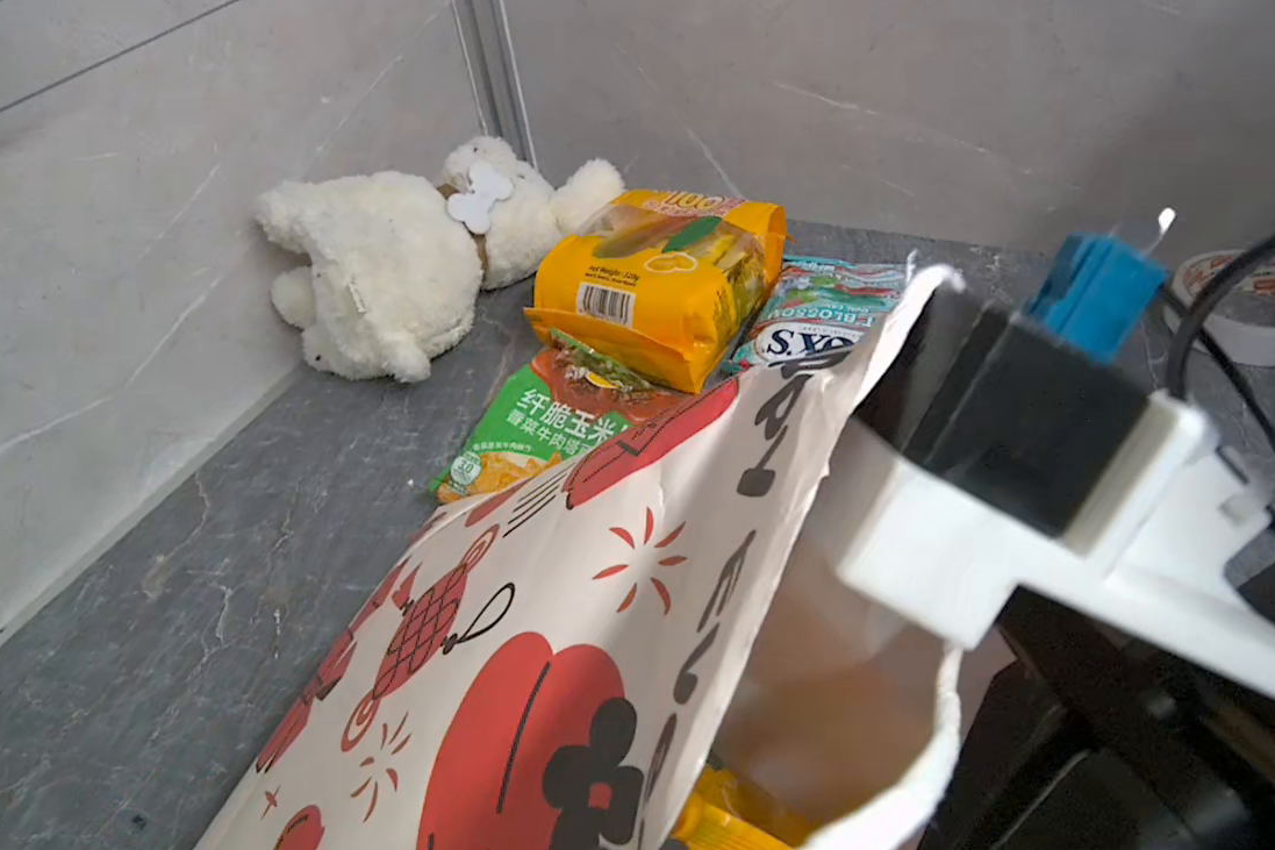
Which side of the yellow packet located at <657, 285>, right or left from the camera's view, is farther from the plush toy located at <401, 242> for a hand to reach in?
right
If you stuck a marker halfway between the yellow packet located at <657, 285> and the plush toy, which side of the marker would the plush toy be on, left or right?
left
